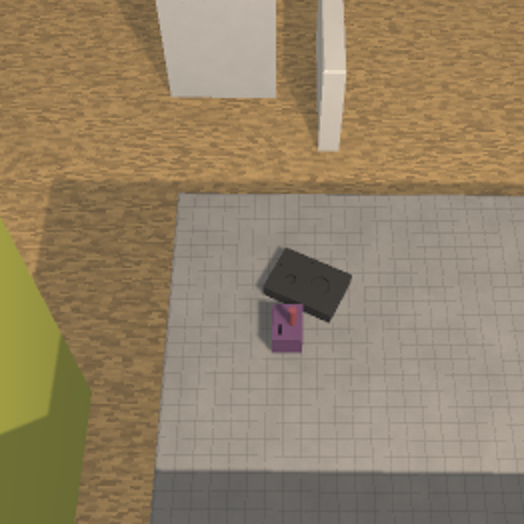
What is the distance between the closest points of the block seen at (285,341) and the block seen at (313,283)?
1.0 cm.

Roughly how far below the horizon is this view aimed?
58°.

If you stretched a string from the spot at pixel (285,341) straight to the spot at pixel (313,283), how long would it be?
12.0 cm.

